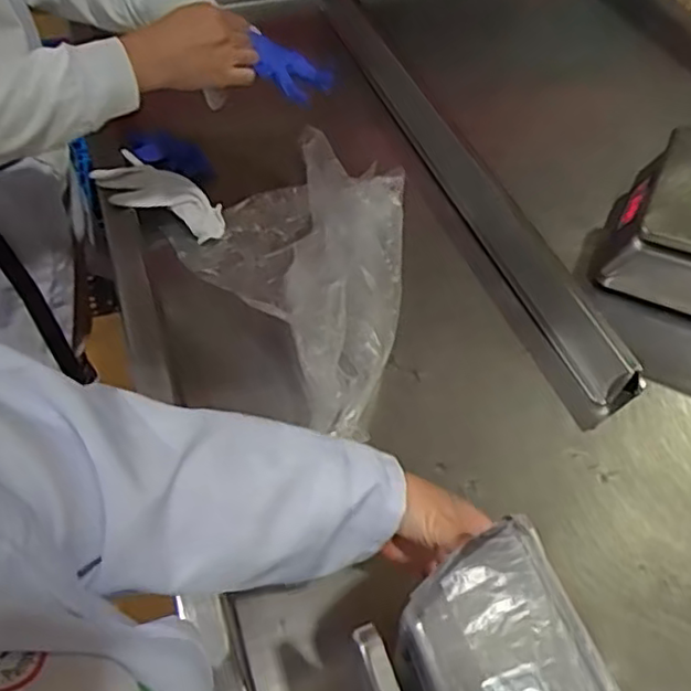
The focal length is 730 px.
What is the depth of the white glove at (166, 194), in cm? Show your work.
Edge pixels: (91, 172), (224, 233)
Real size ≈ 18.7 cm
Size in pixels = √((224 - 91)² + (233 - 172)²) = 146 px
Depth = focal length · real size / size in pixels = 730 · 18.7 / 146 = 93.5 cm
